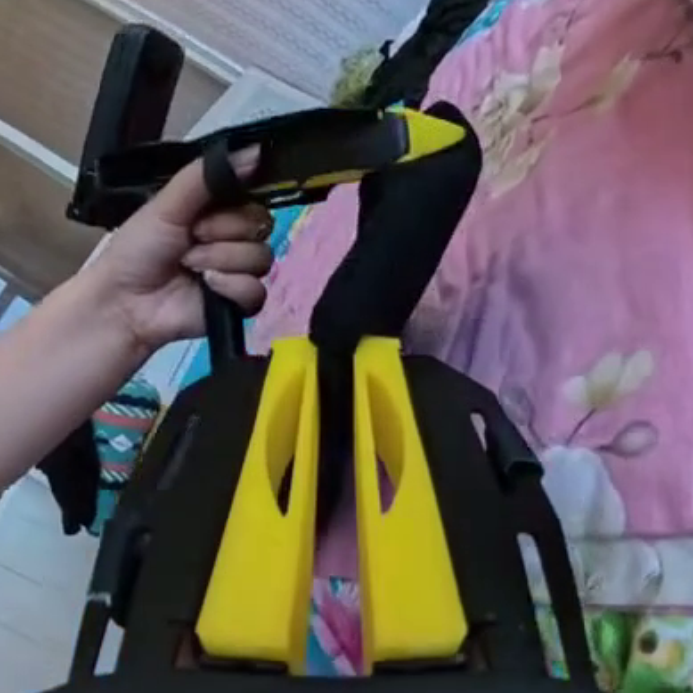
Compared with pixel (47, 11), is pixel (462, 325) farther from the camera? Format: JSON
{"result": false}

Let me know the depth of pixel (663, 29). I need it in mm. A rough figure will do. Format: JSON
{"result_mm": 238}

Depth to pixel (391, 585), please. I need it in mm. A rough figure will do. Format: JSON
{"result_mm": 66}

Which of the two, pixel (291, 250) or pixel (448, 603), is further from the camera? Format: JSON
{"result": "pixel (291, 250)"}

